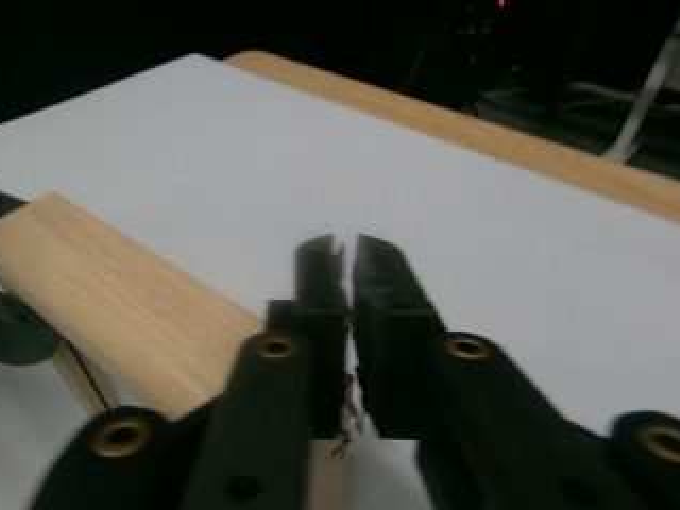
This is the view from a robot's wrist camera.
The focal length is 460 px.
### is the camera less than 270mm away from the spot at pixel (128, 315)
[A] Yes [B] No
A

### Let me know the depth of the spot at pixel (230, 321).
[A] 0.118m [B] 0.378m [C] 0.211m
A

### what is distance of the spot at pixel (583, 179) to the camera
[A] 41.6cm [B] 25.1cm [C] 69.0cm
A

